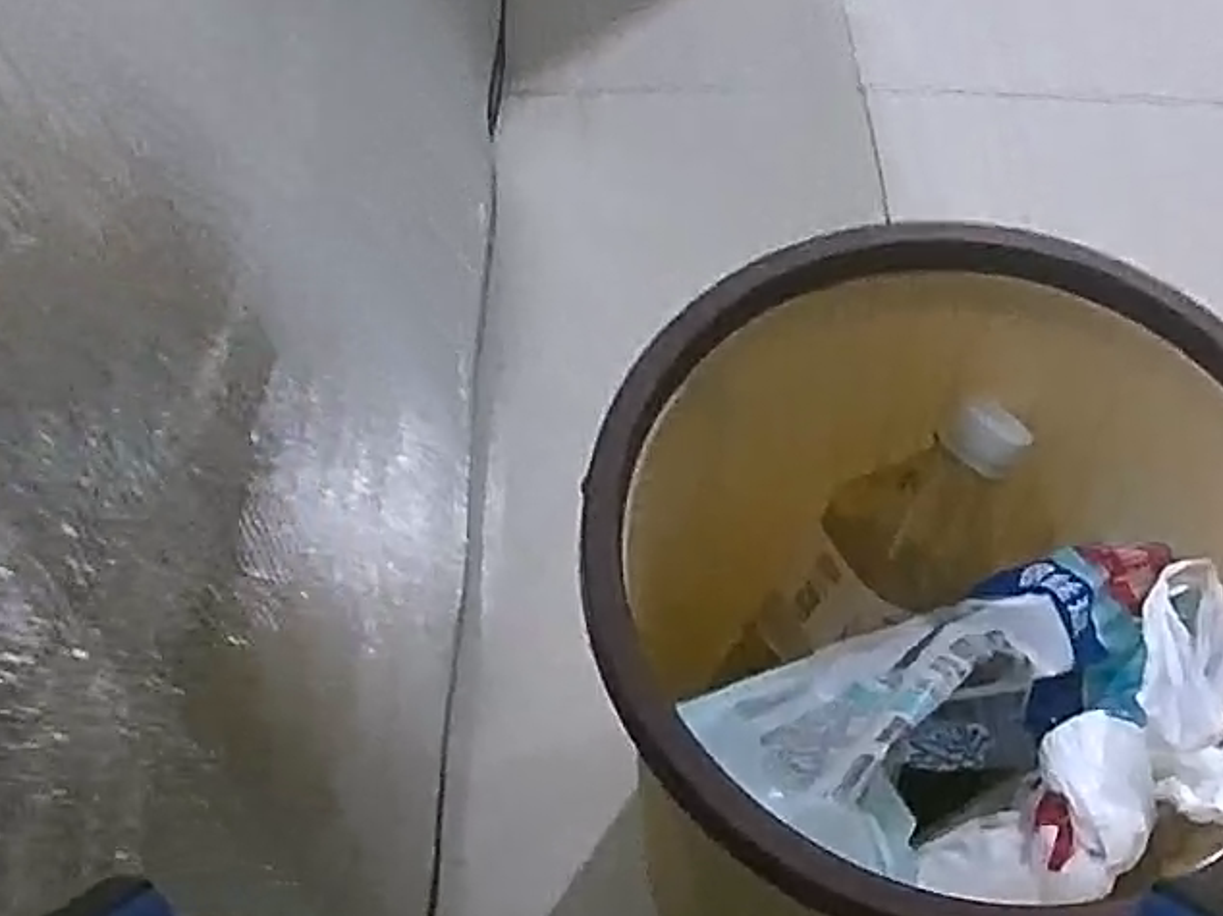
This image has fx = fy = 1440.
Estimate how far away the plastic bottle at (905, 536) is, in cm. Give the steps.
Real size ~ 14.0 cm
Edge pixels: (722, 665), (1027, 452)
Size in pixels = sqrt((1027 - 722)**2 + (665 - 452)**2) = 372 px
Depth = focal length * real size / size in pixels = 1440 * 14.0 / 372 = 54.2 cm
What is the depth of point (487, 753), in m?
0.662
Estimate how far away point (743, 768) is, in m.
0.434
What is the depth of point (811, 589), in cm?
54.0
